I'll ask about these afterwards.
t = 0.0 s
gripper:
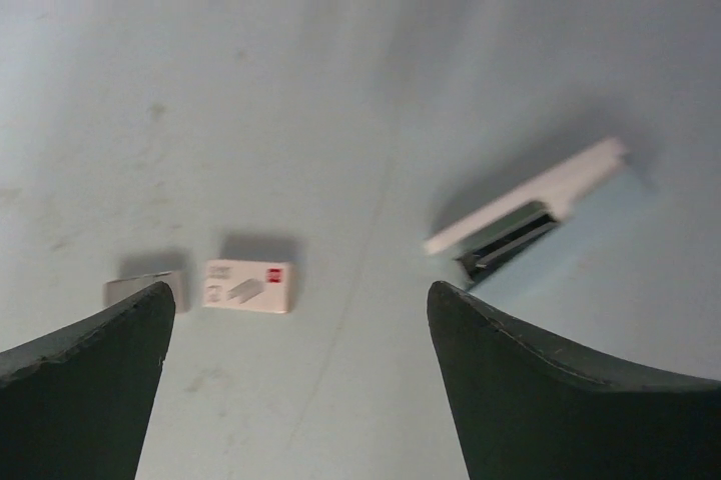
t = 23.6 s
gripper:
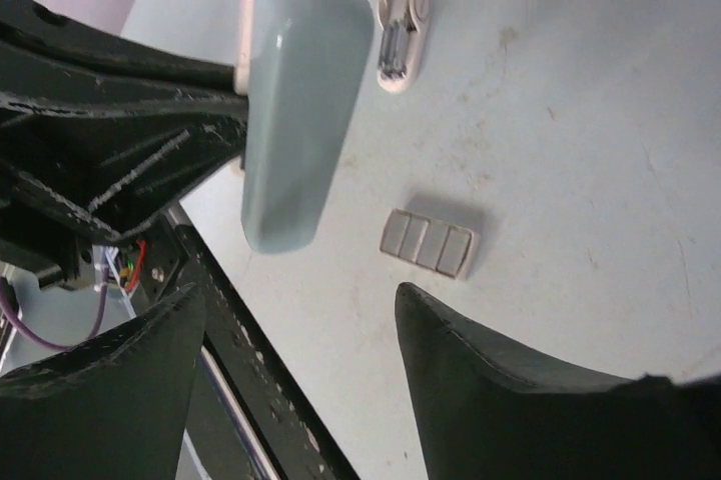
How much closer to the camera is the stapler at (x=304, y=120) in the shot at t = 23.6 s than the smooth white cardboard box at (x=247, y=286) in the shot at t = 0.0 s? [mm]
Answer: 144 mm
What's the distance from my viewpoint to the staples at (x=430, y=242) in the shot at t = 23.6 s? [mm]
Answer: Approx. 254 mm
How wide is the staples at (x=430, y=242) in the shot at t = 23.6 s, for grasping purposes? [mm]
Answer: Approx. 29 mm
